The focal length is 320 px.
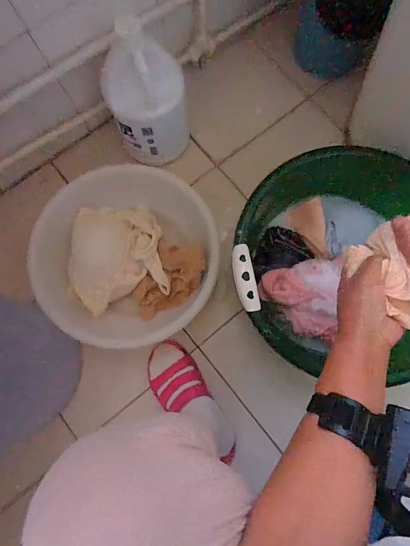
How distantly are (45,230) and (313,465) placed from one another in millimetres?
673

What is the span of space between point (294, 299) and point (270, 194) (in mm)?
204

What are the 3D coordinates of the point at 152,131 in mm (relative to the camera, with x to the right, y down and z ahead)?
(-111, -297, 675)

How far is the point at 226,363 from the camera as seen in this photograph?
70.9 cm

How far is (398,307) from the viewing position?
0.370 m

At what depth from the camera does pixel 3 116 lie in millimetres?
844

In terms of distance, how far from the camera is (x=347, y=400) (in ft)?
1.029

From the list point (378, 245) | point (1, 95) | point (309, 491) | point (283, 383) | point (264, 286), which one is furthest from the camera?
point (1, 95)

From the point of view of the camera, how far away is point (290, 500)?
0.278 metres

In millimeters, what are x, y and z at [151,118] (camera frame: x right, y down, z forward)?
(-105, -307, 639)

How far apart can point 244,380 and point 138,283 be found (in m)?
0.312

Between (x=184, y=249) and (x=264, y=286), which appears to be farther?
(x=184, y=249)

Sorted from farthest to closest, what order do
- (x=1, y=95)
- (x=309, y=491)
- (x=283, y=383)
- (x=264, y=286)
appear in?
(x=1, y=95), (x=283, y=383), (x=264, y=286), (x=309, y=491)

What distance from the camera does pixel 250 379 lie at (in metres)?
0.695

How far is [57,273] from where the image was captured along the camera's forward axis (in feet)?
2.357

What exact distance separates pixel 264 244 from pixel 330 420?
1.264 feet

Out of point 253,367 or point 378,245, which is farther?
point 253,367

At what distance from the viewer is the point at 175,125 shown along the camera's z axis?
2.330ft

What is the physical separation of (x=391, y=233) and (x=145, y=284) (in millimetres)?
474

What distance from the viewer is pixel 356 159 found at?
0.600m

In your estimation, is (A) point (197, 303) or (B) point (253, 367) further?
(B) point (253, 367)

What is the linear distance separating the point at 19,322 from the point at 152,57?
0.519 meters

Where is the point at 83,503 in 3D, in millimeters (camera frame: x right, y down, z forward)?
(-88, 167, 237)
